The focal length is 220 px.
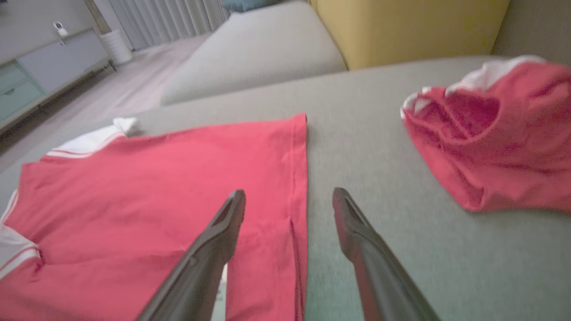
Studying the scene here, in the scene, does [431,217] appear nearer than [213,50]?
Yes

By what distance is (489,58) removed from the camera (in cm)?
38.8

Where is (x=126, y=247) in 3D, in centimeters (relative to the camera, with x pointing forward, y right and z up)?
(20.6, -15.3, -6.6)

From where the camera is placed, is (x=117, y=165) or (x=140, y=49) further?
(x=140, y=49)

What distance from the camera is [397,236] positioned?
168 mm

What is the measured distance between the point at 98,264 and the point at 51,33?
11.279 feet

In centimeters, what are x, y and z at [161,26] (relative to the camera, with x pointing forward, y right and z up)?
(320.0, -186.4, 226.6)

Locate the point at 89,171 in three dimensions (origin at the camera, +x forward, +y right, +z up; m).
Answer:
(0.299, -0.274, 0.010)

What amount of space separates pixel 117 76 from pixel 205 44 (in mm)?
2192

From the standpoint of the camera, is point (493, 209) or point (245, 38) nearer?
point (493, 209)

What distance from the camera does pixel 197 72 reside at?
25.18 inches

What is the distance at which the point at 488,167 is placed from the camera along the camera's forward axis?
171 mm

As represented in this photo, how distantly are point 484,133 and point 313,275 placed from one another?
16.4 centimetres

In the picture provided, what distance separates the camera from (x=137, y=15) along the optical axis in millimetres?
3100

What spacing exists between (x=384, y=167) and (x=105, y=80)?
3.230 metres

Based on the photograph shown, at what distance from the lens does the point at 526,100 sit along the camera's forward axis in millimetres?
148

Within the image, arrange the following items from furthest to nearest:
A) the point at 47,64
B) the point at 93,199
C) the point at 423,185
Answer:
the point at 47,64 > the point at 93,199 > the point at 423,185

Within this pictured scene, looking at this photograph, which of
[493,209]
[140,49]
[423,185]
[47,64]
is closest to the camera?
[493,209]

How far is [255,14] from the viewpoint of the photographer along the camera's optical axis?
1204mm

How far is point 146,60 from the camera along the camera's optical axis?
2671mm

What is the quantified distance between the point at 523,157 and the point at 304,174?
175mm

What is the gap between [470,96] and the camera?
0.185 meters

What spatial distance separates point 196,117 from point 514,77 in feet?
1.307
